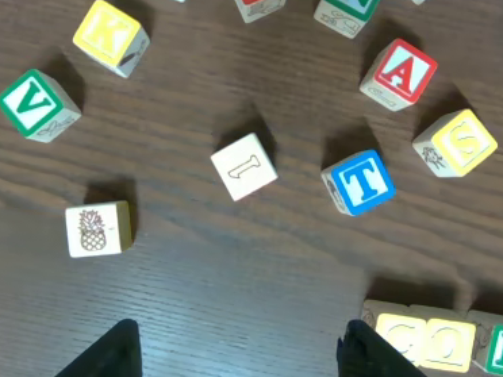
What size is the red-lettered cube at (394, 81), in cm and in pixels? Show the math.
True size ≈ 3.8 cm
Edges: (381, 104), (416, 48)
Size in pixels = √((416 - 381)² + (104 - 48)²) = 66 px
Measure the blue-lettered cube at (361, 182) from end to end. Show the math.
True size ≈ 3.4 cm
Edges: (333, 197), (386, 170)
Size in pixels = √((386 - 333)² + (197 - 170)²) = 59 px
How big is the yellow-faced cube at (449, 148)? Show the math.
True size ≈ 3.8 cm
Edges: (429, 165), (481, 124)
Size in pixels = √((481 - 429)² + (165 - 124)²) = 66 px
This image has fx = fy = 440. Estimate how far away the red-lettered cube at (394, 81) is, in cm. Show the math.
Distance = focal length · true size / size in pixels = 440 · 3.8 / 66 = 25.3 cm
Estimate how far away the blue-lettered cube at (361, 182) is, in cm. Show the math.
Distance = focal length · true size / size in pixels = 440 · 3.4 / 59 = 25.4 cm
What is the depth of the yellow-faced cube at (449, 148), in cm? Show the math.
Distance = focal length · true size / size in pixels = 440 · 3.8 / 66 = 25.3 cm
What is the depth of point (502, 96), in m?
0.287
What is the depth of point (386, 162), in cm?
28.7
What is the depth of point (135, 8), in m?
0.284
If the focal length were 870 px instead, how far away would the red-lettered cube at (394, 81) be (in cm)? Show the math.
Distance = focal length · true size / size in pixels = 870 · 3.8 / 66 = 50.1 cm
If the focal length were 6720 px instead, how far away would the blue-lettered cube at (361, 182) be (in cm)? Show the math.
Distance = focal length · true size / size in pixels = 6720 · 3.4 / 59 = 387.3 cm
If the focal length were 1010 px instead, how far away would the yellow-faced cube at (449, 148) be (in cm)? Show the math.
Distance = focal length · true size / size in pixels = 1010 · 3.8 / 66 = 58.2 cm
